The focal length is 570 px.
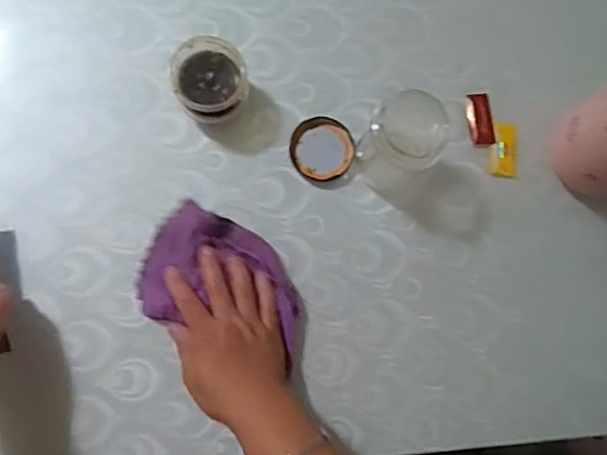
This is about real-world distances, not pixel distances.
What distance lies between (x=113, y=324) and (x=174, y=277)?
0.073 meters

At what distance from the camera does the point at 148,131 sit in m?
0.569

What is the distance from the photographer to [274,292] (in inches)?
20.94

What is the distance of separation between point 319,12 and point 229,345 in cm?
35.4

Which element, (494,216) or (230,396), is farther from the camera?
(494,216)

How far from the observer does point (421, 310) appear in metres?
0.561

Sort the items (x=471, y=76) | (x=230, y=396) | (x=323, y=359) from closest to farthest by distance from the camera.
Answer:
(x=230, y=396), (x=323, y=359), (x=471, y=76)

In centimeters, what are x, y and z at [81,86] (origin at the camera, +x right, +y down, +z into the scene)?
(-22.0, -13.9, 57.6)

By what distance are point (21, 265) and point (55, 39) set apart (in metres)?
0.226

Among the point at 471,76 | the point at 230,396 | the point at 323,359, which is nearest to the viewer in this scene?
the point at 230,396

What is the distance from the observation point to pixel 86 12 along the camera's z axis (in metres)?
0.585

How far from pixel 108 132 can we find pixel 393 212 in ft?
0.966

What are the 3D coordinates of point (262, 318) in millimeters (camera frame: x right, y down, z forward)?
(-37, 84, 523)

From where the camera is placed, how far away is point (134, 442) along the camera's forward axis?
526 mm

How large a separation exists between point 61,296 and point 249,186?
0.204 meters

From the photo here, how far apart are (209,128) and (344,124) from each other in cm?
13.5

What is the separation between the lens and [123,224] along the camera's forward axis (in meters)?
0.551

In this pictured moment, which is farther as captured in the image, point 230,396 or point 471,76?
point 471,76

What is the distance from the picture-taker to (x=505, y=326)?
57.2 centimetres

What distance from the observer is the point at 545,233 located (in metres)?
0.598

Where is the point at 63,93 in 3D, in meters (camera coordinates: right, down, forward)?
(-0.236, -0.132, 0.574)

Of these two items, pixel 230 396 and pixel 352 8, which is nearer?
pixel 230 396

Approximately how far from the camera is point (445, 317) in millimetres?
559
